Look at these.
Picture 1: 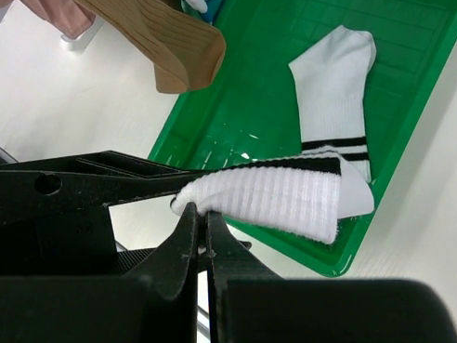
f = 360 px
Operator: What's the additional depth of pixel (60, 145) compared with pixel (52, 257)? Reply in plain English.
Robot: Pixel (60, 145) is farther from the camera than pixel (52, 257) by 38.1 centimetres.
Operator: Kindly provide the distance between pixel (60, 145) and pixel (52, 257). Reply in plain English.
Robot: The real-world distance between pixel (60, 145) and pixel (52, 257) is approximately 42.9 centimetres.
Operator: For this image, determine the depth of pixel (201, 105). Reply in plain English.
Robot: Pixel (201, 105) appears at a camera distance of 45.5 centimetres.
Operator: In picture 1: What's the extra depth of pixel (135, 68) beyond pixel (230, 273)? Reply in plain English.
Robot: Pixel (135, 68) is more remote from the camera than pixel (230, 273) by 44.6 centimetres.
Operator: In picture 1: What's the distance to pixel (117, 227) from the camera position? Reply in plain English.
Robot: The z-distance from the camera to pixel (117, 227) is 48.9 centimetres.
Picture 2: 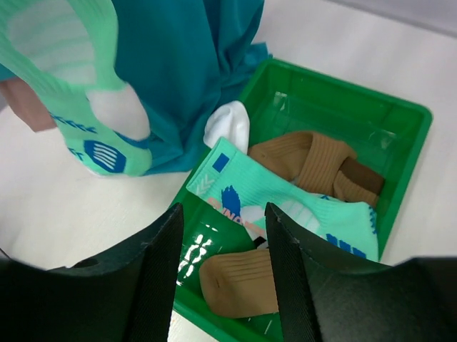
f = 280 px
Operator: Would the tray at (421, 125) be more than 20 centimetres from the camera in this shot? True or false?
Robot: true
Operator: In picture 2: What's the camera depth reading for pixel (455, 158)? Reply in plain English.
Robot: Measured from the camera, pixel (455, 158) is 39.2 centimetres away.
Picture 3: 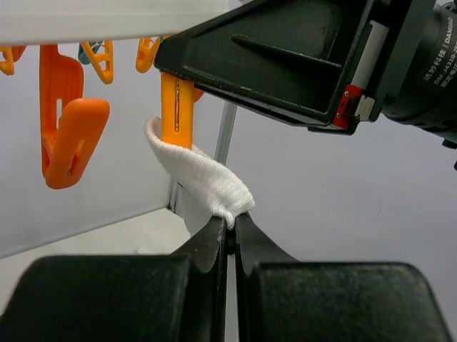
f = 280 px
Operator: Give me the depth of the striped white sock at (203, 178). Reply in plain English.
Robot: The camera is separated from the striped white sock at (203, 178) by 12.7 centimetres.
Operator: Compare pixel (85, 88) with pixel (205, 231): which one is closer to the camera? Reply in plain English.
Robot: Depth-wise, of pixel (85, 88) and pixel (205, 231), the nearer is pixel (205, 231).
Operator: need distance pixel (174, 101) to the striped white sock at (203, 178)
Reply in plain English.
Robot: In the real scene, pixel (174, 101) and the striped white sock at (203, 178) are separated by 4.0 centimetres, point to point.
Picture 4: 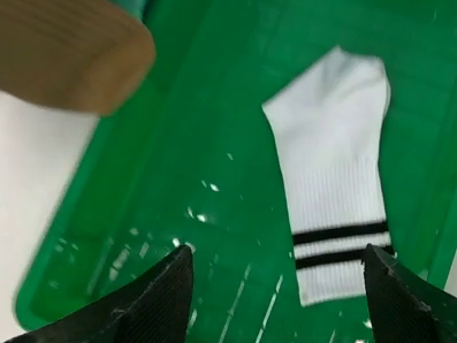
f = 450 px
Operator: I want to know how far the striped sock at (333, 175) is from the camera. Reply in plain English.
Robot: The depth of the striped sock at (333, 175) is 33.0 centimetres.
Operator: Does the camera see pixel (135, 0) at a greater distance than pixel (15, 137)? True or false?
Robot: false
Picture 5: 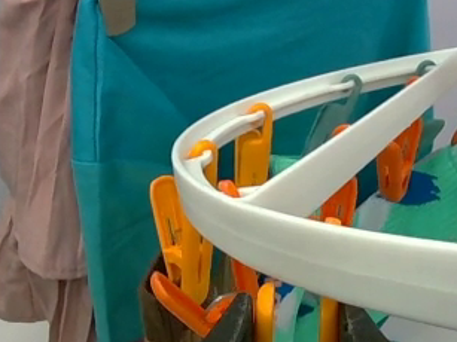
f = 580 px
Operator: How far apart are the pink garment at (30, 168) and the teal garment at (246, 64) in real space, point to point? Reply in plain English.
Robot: Taking depth into account, the pink garment at (30, 168) and the teal garment at (246, 64) are 14.8 centimetres apart.
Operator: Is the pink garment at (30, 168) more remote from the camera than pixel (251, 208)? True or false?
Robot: true
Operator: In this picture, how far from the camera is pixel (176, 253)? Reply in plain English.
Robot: The distance from the camera to pixel (176, 253) comes out to 24.9 centimetres.
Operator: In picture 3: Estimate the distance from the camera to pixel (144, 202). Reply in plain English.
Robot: Relative to the camera, pixel (144, 202) sits at a depth of 89.1 centimetres.
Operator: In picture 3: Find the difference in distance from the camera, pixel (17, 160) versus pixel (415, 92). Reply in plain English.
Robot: From the camera, pixel (17, 160) is more distant than pixel (415, 92) by 42.5 centimetres.
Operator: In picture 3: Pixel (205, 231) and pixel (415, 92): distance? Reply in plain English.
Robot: The Euclidean distance from pixel (205, 231) to pixel (415, 92) measures 12.6 centimetres.
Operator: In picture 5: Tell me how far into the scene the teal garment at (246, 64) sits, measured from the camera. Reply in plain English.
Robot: The distance between the lens and the teal garment at (246, 64) is 37.4 centimetres.
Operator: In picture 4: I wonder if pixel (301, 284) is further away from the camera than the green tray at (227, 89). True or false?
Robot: false
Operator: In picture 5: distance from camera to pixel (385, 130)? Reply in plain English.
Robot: The depth of pixel (385, 130) is 24.0 centimetres.
